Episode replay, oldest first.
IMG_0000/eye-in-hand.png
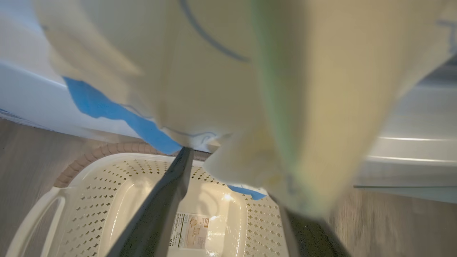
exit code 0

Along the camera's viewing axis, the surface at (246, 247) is 277 mm out.
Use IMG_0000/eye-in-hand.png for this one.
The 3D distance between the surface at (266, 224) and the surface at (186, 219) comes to 130 mm.
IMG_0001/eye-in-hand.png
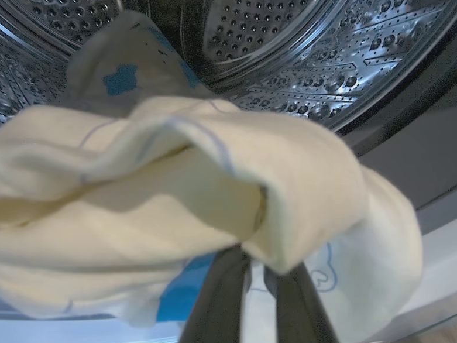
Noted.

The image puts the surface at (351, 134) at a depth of 174 mm.
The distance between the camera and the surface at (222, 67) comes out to 408 mm.
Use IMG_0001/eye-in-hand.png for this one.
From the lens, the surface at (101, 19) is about 368 mm away.
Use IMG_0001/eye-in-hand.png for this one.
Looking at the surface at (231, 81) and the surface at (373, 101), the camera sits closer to the surface at (373, 101).
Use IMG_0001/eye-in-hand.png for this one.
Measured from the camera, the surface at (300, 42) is 370 mm away.
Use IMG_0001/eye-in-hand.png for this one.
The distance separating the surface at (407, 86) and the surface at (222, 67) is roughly 298 mm.
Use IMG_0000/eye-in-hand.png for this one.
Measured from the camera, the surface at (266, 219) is 261 mm away.
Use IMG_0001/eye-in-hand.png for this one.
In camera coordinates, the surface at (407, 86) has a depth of 150 mm.
